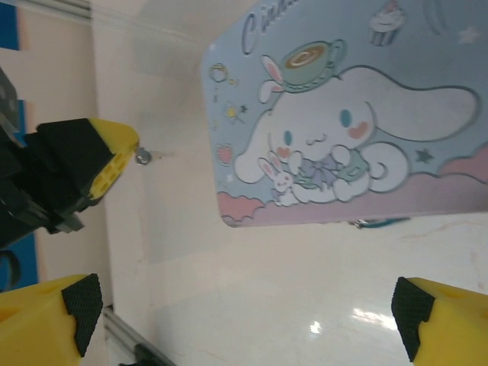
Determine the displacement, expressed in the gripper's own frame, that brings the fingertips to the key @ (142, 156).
left: 17.1 centimeters / down: 11.1 centimeters / forward: 39.1 centimeters
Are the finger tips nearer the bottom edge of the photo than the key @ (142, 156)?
yes
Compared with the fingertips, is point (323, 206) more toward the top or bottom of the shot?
top
